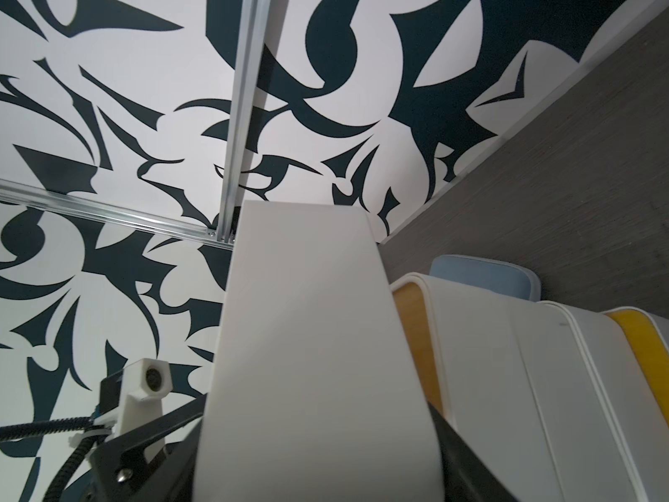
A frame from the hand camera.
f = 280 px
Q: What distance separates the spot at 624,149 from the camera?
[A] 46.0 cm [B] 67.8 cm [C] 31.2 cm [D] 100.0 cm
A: C
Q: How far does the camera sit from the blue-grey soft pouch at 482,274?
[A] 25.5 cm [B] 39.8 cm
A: B
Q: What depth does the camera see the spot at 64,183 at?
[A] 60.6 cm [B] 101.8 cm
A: A
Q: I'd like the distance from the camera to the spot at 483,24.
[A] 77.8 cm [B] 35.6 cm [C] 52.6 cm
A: B
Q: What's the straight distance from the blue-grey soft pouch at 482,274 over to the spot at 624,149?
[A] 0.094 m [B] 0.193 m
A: B
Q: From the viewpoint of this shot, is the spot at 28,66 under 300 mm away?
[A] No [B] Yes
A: A
